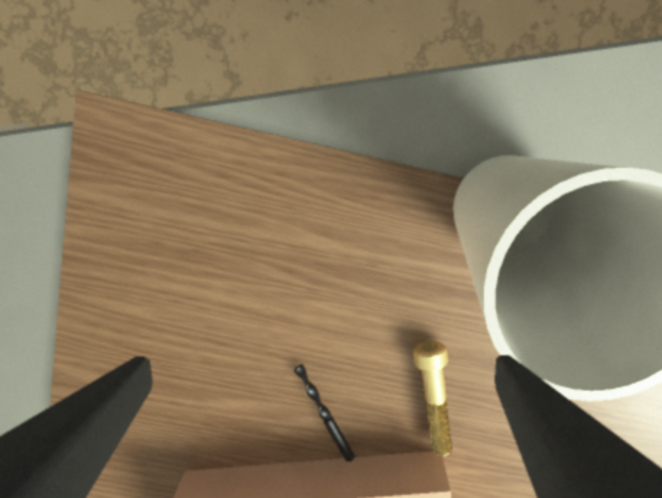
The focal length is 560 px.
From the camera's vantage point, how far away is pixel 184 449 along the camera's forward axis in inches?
11.36

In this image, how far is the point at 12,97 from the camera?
0.96 m

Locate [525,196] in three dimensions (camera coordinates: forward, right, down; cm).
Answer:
(14.9, 5.2, -1.4)

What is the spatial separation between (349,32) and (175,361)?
0.76 metres

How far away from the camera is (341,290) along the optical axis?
26.1 cm

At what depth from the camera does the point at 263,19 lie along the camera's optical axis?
91.2 centimetres

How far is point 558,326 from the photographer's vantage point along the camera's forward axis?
188 millimetres

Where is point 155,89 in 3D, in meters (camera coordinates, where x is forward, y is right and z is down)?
(0.950, -0.288, -0.263)

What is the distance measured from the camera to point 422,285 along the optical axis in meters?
0.26

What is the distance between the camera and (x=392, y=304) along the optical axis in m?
0.26

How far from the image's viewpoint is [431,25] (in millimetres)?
904

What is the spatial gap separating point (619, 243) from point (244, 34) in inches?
33.04
